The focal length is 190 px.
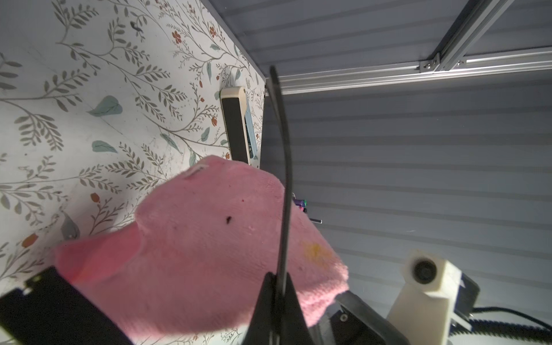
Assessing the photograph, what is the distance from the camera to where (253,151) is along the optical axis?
0.44 metres

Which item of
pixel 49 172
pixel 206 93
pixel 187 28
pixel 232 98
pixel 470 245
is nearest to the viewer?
pixel 49 172

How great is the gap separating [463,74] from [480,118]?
10.7cm

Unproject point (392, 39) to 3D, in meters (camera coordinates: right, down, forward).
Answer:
(0.252, -0.269, 0.418)

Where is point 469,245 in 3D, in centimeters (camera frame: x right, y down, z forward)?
(44.9, 15.9, 44.7)

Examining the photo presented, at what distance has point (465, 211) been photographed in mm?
454

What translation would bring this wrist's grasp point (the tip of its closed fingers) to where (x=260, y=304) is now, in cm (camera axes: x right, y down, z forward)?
(-0.6, -0.4, -2.2)

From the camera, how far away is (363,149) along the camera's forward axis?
53.6 centimetres

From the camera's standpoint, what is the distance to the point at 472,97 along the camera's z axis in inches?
18.21

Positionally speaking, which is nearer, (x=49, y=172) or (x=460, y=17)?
(x=49, y=172)

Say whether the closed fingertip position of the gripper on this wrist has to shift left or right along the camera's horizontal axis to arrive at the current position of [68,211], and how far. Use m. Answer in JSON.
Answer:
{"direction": "left", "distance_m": 0.189}

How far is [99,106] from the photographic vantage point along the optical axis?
7.64 inches

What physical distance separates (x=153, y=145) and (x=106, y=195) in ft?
0.25

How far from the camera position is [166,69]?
0.26 m

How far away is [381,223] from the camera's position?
50.9 cm

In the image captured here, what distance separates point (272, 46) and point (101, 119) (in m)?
0.40

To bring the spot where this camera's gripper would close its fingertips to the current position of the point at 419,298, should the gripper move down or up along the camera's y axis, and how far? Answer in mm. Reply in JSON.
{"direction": "down", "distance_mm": 54}

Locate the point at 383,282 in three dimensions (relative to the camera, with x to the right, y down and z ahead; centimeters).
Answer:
(28.0, 26.5, 49.9)

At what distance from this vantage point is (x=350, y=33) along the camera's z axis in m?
0.41

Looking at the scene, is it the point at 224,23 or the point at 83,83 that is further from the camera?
the point at 224,23

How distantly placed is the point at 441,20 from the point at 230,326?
1.804 feet

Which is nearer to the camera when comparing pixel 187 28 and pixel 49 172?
pixel 49 172

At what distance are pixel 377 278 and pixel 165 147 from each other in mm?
562

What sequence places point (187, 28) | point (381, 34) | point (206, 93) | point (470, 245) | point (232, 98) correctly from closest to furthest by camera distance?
point (187, 28)
point (206, 93)
point (232, 98)
point (381, 34)
point (470, 245)

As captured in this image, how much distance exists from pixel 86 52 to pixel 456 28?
0.59 meters

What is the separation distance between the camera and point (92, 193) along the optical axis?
0.19 m

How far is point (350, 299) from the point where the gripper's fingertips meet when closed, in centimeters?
8.7
